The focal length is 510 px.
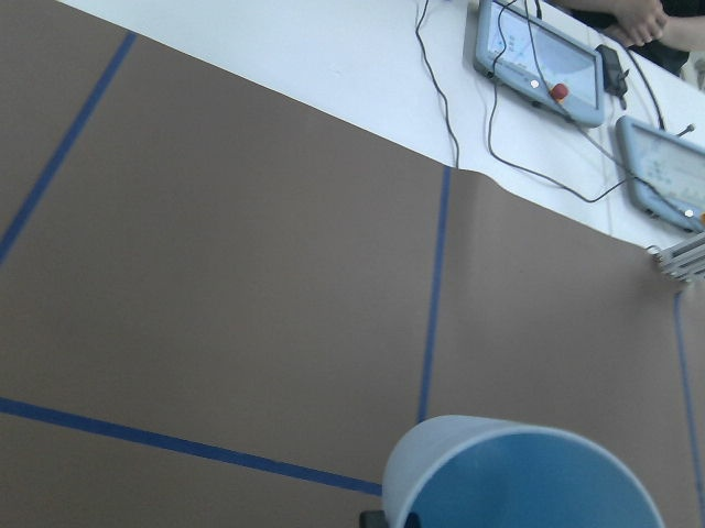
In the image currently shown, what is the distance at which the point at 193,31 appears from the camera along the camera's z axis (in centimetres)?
72.1

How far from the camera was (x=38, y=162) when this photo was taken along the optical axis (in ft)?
1.488

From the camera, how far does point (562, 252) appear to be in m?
0.685

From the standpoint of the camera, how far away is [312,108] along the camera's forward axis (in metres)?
0.610

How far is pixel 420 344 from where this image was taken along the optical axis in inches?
21.22

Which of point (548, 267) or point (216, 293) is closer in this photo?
point (216, 293)

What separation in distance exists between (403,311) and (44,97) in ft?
1.339

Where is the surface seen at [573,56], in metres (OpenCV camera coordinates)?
(0.454, -0.434, 1.052)

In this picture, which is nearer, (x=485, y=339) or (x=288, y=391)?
(x=288, y=391)

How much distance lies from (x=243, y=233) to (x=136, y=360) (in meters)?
0.156

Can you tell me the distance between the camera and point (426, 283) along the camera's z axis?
575mm

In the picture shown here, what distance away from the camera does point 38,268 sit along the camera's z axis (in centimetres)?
41.9

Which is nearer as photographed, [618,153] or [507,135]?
[507,135]

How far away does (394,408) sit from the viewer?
0.498 meters

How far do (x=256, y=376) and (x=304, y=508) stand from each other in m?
0.118

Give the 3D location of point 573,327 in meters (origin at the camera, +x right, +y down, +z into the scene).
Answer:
(0.275, 0.075, 0.639)

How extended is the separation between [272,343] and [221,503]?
13.8 centimetres

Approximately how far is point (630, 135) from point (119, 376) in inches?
40.07

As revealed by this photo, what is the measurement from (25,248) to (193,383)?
6.98 inches

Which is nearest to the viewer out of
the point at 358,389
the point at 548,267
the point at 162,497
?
the point at 162,497

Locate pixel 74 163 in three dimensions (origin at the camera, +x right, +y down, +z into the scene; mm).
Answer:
(-254, -95, 467)

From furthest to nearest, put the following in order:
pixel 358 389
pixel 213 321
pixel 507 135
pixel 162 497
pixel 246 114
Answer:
pixel 507 135 > pixel 246 114 > pixel 358 389 > pixel 213 321 > pixel 162 497

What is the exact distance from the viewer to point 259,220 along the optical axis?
1.707ft
